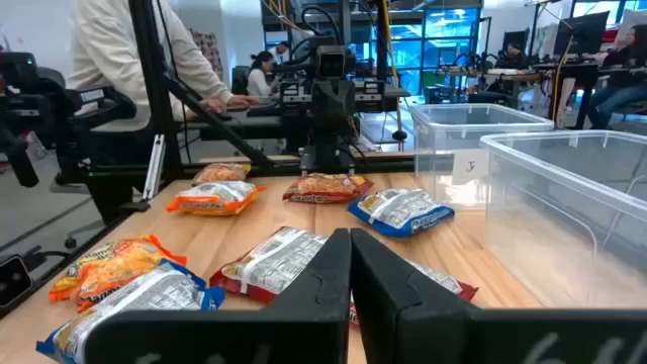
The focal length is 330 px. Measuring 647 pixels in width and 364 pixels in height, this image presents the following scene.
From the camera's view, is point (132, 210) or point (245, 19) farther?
point (245, 19)

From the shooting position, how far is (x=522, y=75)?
3.489 metres

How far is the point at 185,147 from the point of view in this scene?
862mm

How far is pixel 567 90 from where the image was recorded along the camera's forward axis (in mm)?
3395

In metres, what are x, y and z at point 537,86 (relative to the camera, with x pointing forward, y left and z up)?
(3.640, -2.422, 1.105)

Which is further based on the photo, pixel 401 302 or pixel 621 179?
pixel 621 179

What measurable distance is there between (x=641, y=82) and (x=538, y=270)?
319.4 cm

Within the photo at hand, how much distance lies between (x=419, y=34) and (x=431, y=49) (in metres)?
0.280

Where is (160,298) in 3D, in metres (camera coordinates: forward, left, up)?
(0.308, 0.153, -0.108)

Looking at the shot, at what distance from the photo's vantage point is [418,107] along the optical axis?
28.15 inches

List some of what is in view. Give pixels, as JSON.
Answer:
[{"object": "person", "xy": [132, 61]}]

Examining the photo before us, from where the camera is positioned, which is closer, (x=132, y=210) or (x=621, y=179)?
(x=621, y=179)

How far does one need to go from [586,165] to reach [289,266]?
414 mm

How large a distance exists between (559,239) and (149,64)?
2.469ft

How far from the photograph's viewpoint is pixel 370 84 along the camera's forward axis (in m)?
0.596

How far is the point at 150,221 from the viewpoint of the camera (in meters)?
0.567

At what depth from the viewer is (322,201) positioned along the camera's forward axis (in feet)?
1.989

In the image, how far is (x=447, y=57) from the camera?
493.6cm
